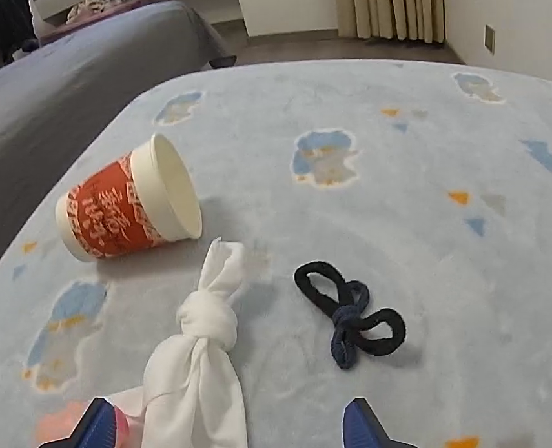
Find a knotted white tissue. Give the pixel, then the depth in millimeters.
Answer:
(197, 384), 162 millimeters

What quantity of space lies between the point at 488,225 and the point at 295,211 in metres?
0.130

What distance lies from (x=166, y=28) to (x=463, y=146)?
1.041 meters

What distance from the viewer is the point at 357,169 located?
296 millimetres

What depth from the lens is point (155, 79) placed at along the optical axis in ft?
3.352

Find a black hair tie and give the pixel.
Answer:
(350,320)

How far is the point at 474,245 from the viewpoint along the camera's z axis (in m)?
0.224

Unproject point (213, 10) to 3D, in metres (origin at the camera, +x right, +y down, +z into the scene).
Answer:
(-0.376, -1.518, 2.468)

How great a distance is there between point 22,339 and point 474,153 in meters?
0.368

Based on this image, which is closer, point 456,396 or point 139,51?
point 456,396

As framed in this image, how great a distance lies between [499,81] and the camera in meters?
0.412

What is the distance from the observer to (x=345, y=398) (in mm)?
166

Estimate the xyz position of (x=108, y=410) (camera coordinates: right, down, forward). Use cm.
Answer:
(-4.8, 5.2, 9.6)

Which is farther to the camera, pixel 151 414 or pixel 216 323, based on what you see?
pixel 216 323

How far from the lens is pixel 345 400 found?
0.541 feet

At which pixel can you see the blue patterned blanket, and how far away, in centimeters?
(518, 236), 22.5 centimeters

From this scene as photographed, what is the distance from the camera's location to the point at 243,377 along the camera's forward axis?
181 millimetres

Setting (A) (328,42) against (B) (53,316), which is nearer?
(B) (53,316)

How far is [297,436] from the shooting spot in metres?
0.155
